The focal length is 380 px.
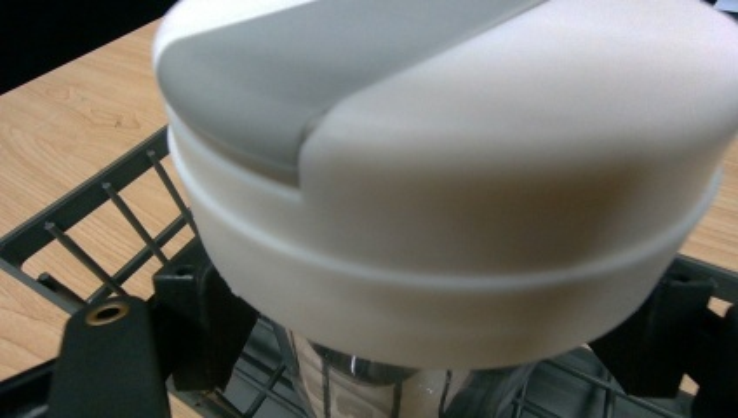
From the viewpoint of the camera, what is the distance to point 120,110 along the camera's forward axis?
33.4cm

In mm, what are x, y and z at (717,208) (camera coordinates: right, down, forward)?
(230, -1, 246)

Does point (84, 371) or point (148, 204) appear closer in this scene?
point (84, 371)

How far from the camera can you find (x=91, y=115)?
330 mm

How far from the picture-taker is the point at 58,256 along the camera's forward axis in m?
0.232

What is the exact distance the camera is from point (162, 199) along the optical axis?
26.2cm

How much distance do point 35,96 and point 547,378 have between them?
18.65 inches

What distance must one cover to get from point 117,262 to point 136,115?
159 mm

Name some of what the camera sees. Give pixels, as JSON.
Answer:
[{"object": "white-lidded bottle", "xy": [436, 175]}]

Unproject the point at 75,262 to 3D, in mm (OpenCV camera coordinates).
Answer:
(-178, 32, 229)

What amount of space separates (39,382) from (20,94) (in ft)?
1.403

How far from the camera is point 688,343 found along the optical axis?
7.0 cm

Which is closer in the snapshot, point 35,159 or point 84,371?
point 84,371

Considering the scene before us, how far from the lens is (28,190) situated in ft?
0.887

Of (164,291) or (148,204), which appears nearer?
(164,291)

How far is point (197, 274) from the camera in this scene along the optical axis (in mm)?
69

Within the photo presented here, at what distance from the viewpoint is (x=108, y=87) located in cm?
36.0

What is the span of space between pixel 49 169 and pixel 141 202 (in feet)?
0.305
